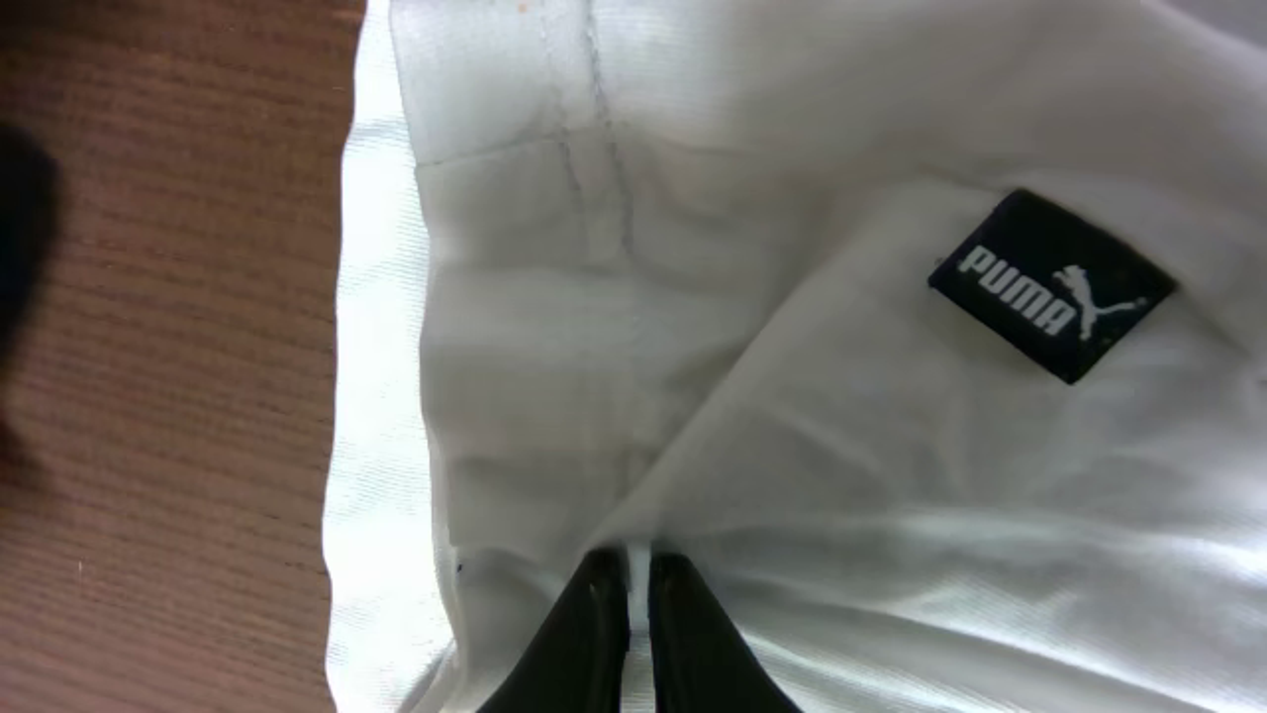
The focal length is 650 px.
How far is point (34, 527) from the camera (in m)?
0.113
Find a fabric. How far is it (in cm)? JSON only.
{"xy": [971, 531], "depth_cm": 9.0}
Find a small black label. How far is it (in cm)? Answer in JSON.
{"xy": [1054, 284], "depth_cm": 8.2}
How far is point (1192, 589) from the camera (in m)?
0.092
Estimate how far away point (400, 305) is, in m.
0.091
